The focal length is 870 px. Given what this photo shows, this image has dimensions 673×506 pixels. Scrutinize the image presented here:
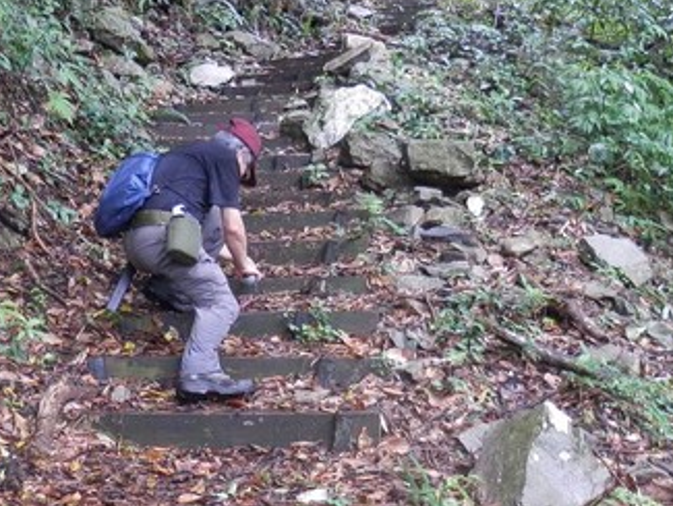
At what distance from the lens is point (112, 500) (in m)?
3.92

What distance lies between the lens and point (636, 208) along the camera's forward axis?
737 centimetres

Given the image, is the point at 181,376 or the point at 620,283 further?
the point at 620,283

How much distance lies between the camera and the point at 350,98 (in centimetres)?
810

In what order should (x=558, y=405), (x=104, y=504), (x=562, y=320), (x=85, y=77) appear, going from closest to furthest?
(x=104, y=504) → (x=558, y=405) → (x=562, y=320) → (x=85, y=77)

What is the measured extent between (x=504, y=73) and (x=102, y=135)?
4248 millimetres

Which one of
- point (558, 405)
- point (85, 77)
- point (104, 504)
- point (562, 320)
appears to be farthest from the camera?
point (85, 77)

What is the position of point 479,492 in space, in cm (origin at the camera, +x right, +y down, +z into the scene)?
(63, 107, 404)

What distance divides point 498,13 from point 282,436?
8174 millimetres

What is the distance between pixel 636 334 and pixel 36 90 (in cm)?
510

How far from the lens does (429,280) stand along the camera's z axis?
18.7 ft

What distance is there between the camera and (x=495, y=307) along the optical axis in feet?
18.0

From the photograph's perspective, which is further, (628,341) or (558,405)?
(628,341)

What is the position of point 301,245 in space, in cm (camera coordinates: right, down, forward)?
(-26, -6, 639)

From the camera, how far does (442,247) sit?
6139 mm

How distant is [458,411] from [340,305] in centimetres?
124

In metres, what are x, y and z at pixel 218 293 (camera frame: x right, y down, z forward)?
(-0.68, 0.23, 4.99)

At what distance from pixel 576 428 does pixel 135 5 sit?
8008 mm

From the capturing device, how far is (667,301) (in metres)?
6.31

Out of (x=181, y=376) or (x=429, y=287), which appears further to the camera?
(x=429, y=287)

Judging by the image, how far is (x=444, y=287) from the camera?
18.6 ft

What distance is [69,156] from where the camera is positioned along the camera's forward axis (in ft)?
23.3

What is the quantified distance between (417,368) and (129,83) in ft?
17.8
